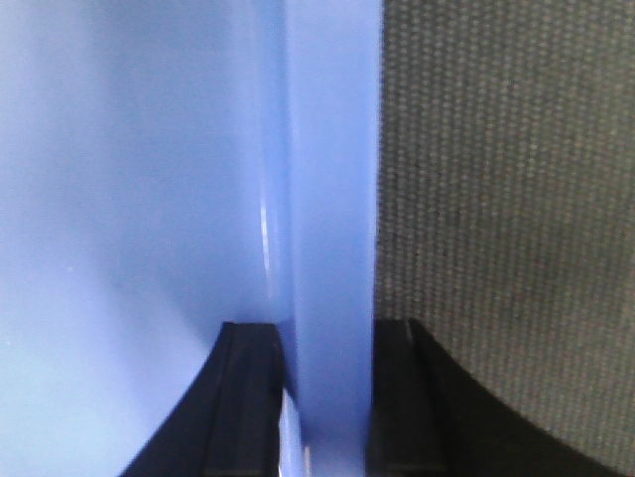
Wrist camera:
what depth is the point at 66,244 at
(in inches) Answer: 4.3 inches
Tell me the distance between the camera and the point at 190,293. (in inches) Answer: 4.4 inches
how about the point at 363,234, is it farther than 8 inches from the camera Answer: Nope
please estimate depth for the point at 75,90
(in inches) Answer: 3.9 inches
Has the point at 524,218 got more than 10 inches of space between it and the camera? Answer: Nope
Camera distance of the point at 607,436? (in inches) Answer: 5.4 inches
